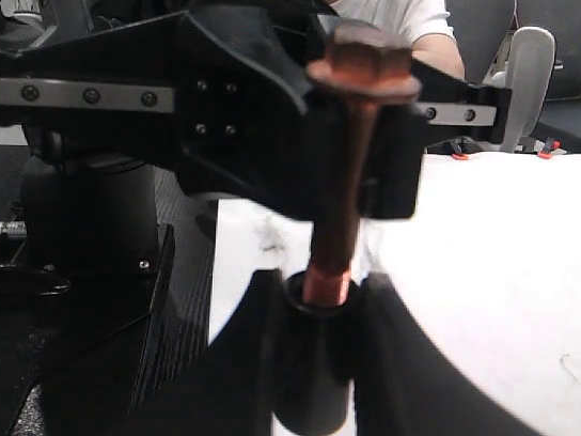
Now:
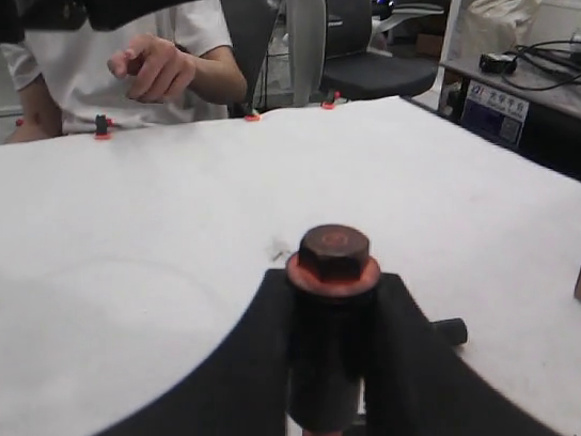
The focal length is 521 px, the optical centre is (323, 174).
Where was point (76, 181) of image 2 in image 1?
hidden
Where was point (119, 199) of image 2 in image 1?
hidden
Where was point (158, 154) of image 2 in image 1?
hidden
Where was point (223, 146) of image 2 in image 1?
[429, 182]
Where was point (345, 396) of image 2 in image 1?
on the gripper
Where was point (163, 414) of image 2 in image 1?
on the gripper
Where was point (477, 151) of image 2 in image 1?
out of view
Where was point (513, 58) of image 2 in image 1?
out of view
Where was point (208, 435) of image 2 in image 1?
on the gripper
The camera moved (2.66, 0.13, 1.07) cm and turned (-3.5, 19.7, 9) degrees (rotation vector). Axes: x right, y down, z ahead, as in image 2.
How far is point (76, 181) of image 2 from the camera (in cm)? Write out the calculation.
Same point in image 1: hidden, so can't triangulate
Depth ≈ 54.7 cm
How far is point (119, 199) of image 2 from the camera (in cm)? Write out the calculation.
Same point in image 1: hidden, so can't triangulate
Depth ≈ 51.7 cm
